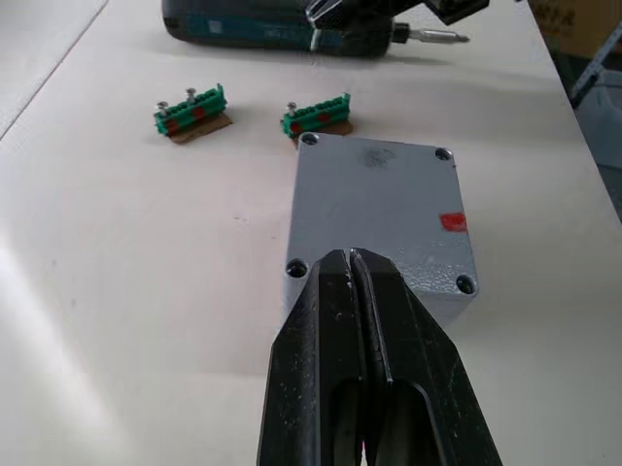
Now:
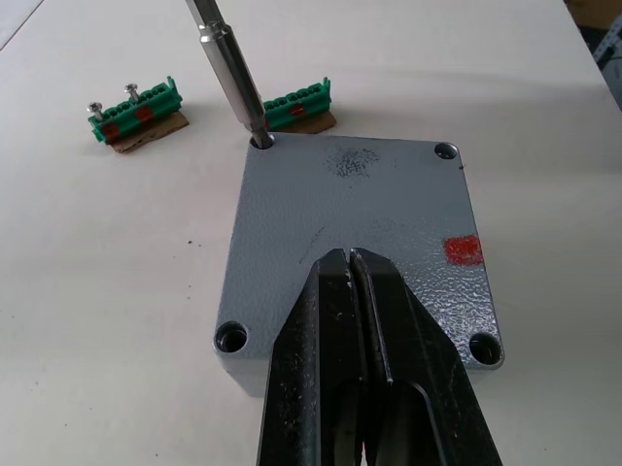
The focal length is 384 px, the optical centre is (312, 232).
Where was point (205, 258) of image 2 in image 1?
[250, 229]
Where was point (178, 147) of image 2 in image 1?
[224, 141]
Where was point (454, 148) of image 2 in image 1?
[449, 152]
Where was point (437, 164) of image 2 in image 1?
[436, 164]
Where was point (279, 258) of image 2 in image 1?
[326, 218]
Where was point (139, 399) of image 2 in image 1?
[203, 330]
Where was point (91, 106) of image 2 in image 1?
[159, 104]
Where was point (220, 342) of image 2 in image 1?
[289, 270]
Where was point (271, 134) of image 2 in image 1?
[315, 134]
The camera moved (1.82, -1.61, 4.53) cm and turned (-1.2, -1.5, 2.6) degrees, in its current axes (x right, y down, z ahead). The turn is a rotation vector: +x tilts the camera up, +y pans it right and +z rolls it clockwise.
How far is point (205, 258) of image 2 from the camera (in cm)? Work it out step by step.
In image 1: (250, 229)
Lens distortion: small
Corrected for the turn = (250, 229) rotated by (1.2, 1.5, -2.6) degrees = (260, 224)
Shift in x = 260 - 205 = 55 px
Pixels from centre = 260 - 312 = -52 px
Depth = (focal length * move right - pixels from centre * move ahead) / shift = (384 * 1.82 - (-52) * 4.53) / 55 = (698.88 - (-235.56)) / 55 = 934.44 / 55 = 17.0 cm
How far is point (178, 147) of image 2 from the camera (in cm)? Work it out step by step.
In image 1: (224, 141)
Lens distortion: small
Corrected for the turn = (224, 141) rotated by (1.2, 1.5, -2.6) degrees = (230, 137)
Shift in x = 230 - 178 = 52 px
Pixels from centre = 230 - 312 = -82 px
Depth = (focal length * move right - pixels from centre * move ahead) / shift = (384 * 1.82 - (-82) * 4.53) / 52 = (698.88 - (-371.46)) / 52 = 1070.34 / 52 = 20.6 cm
